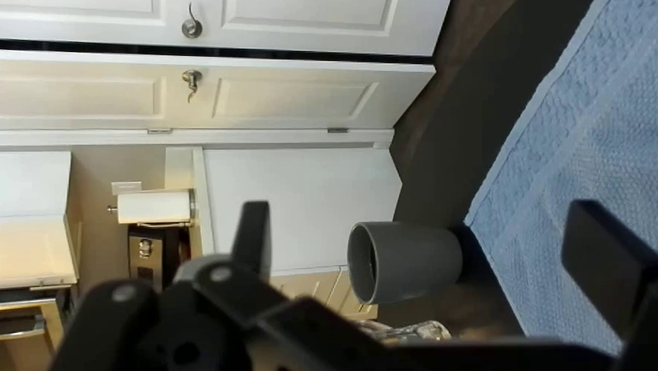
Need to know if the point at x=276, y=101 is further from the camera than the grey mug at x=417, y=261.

yes

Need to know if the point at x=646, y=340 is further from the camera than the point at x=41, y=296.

no

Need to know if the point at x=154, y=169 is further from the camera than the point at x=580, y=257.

yes

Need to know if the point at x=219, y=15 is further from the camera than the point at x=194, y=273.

yes

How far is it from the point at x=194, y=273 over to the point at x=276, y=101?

around 2.057 m

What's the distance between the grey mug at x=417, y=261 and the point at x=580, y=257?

around 0.432 m

